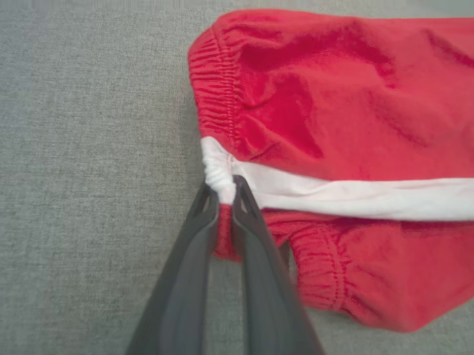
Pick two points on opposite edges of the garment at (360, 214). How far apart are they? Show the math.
Physical size ≈ 14.0 cm
Edges: (360, 18), (360, 322)
Apparent size = 322 - 18 = 304 px
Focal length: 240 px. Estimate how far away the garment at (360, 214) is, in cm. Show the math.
Distance from the camera = focal length * physical size / apparent size = 240 * 14.0 / 304 = 11.1 cm
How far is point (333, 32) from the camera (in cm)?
11.5
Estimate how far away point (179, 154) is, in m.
0.126
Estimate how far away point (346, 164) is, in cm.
10.9
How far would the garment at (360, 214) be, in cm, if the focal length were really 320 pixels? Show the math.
Distance from the camera = focal length * physical size / apparent size = 320 * 14.0 / 304 = 14.7 cm
